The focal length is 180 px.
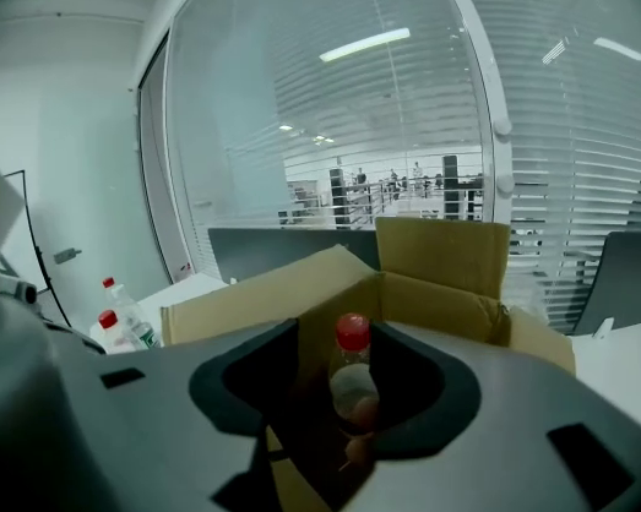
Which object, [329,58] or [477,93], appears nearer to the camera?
[477,93]

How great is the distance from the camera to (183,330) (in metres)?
0.178

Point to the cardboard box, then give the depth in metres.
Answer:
[443, 255], 0.195 metres

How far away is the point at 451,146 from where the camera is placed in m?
0.259

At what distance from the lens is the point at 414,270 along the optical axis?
0.236 meters

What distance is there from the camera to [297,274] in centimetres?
27.5

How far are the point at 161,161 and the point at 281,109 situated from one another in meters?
2.058

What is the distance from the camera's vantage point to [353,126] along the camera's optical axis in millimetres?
335

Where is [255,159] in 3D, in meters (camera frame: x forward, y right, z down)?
(0.514, -0.208, -0.296)

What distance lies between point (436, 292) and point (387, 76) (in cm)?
40.7

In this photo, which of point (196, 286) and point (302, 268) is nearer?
point (302, 268)

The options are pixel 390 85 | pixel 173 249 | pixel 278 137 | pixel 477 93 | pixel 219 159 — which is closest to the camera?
pixel 477 93

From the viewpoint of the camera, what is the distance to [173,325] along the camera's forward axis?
0.587 feet

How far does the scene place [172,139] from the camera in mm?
704

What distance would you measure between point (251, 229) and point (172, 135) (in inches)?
31.76

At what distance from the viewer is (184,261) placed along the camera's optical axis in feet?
6.115

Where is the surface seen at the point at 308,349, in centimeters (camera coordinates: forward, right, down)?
(22.9, -1.6, 12.1)

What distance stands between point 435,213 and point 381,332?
0.333 metres
